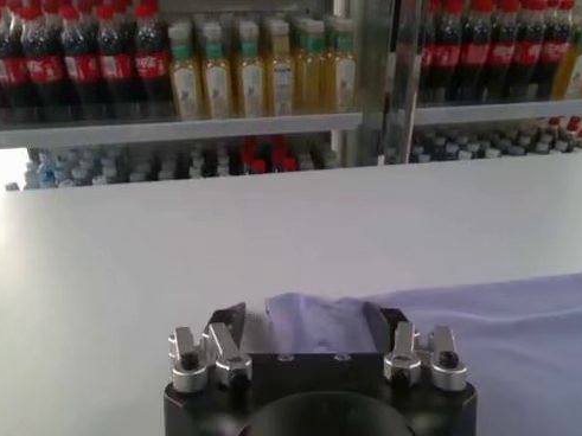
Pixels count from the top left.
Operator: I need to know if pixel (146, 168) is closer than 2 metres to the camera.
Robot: Yes
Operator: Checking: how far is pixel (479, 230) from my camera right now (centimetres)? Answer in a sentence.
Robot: The distance from the camera to pixel (479, 230) is 32.2 centimetres.
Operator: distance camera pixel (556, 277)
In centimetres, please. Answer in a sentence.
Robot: Pixel (556, 277) sits 26.8 centimetres from the camera.
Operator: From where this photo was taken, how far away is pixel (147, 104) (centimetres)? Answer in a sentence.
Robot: Measured from the camera, pixel (147, 104) is 86.4 centimetres away.
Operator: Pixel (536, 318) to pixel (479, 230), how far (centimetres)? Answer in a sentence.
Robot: Pixel (536, 318) and pixel (479, 230) are 10.3 centimetres apart.
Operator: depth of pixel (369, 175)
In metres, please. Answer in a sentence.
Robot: The distance between the lens and pixel (369, 175) is 0.413 metres.
